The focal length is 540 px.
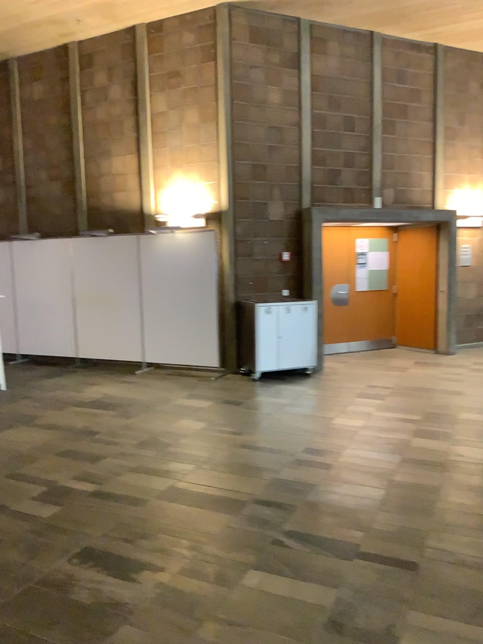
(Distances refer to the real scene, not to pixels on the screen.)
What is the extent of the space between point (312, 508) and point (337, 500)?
194 millimetres

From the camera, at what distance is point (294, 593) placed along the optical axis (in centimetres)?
244

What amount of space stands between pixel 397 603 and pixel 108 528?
162 centimetres

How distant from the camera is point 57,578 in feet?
8.54

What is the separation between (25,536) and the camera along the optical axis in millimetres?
3020

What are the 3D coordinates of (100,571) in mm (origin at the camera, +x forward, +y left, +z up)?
(2650, 699, -1236)

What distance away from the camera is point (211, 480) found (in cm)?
372

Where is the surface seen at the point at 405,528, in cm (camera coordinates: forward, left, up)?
(300, -91, -116)

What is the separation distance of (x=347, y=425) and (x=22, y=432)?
2952mm

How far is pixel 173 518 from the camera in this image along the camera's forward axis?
3180 millimetres

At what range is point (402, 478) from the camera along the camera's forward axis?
3684mm

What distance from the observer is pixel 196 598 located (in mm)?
2414

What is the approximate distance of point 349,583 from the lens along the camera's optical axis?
2.50 metres

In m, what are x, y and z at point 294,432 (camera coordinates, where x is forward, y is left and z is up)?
(4.72, -0.45, -0.99)

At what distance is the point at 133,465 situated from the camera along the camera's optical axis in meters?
4.03
